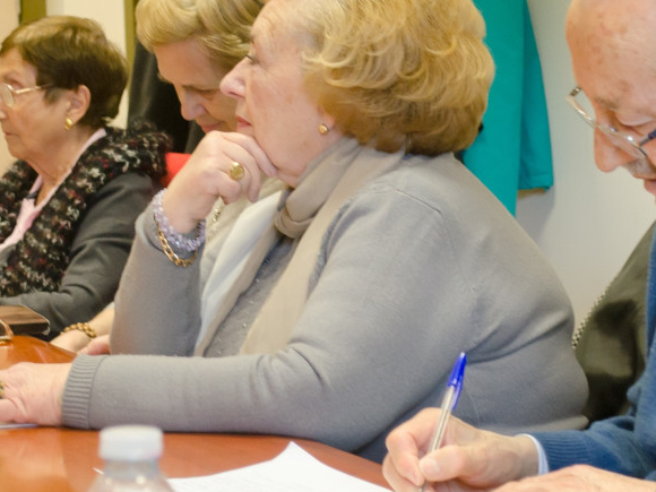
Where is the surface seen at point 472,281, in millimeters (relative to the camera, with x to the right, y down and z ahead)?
(188, 46, 1650)

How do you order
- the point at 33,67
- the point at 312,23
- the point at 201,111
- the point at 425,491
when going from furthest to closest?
the point at 33,67
the point at 201,111
the point at 312,23
the point at 425,491

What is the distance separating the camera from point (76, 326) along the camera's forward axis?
8.23 feet

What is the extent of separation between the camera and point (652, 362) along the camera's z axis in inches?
57.7

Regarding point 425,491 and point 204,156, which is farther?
point 204,156

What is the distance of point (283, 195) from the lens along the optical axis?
2045 millimetres

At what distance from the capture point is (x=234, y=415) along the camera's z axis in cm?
149

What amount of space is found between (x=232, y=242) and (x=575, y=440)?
0.78 m

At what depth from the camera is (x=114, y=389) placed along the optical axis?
1.51 meters

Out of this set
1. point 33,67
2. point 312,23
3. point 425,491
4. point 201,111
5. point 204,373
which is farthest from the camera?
point 33,67

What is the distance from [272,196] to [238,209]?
19 cm

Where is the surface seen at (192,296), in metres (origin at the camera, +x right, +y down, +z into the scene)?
(-0.21, 0.08, 2.00)

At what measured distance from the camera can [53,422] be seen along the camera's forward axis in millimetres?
1539

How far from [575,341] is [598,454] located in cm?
69

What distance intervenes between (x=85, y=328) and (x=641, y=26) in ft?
4.90

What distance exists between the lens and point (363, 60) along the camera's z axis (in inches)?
71.5

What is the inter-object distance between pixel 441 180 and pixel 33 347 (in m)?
0.82

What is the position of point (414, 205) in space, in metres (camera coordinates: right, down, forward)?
(0.11, -0.05, 1.65)

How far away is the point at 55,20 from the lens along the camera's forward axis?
3.20m

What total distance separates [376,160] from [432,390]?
39cm

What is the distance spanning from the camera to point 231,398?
4.88 ft

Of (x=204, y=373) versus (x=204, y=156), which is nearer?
(x=204, y=373)

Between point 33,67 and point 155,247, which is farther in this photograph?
point 33,67
